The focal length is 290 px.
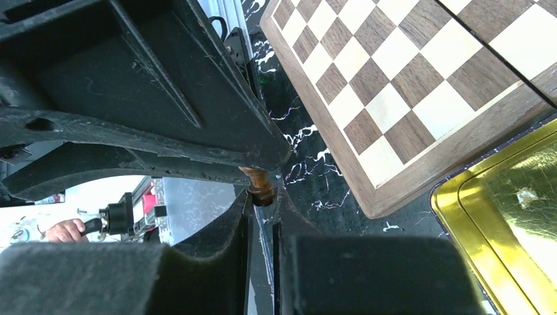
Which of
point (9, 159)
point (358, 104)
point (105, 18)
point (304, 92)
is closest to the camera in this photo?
point (105, 18)

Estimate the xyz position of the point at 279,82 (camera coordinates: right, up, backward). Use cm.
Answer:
(0.1, 10.5, -38.1)

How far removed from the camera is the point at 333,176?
310 millimetres

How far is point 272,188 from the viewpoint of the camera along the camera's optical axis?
0.13 metres

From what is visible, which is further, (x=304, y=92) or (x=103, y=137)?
(x=304, y=92)

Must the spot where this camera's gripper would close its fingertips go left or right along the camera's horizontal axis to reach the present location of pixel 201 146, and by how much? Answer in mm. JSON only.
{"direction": "left", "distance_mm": 20}

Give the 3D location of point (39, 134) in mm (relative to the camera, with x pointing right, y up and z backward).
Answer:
(-76, 8, -89)

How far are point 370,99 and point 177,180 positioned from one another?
568mm

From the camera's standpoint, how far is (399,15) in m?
0.22

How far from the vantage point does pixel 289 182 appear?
36.6 centimetres

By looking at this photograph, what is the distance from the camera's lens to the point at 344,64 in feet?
0.87

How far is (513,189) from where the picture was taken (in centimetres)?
18.3

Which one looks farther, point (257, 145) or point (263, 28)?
point (263, 28)

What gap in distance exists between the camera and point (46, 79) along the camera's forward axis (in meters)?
0.09

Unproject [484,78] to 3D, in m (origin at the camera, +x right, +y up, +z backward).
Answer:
(0.130, 0.052, -0.179)

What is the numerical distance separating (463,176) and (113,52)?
0.637ft

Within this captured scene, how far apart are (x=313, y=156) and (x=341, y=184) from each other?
50 mm

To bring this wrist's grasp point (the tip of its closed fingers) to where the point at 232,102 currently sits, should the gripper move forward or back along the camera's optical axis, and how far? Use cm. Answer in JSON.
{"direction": "back", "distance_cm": 4.1}

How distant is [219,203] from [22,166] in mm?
390

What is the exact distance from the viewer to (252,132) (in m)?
0.11

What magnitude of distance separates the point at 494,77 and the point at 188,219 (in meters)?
0.60

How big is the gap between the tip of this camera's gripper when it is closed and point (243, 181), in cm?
1.4

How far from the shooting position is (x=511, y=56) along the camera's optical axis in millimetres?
168

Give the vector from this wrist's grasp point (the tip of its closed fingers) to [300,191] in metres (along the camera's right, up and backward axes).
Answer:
(0.034, -0.021, -0.200)

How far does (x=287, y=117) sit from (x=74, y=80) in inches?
11.28

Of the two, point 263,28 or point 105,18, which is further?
point 263,28

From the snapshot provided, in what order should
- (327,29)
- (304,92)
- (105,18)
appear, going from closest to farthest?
(105,18) → (327,29) → (304,92)
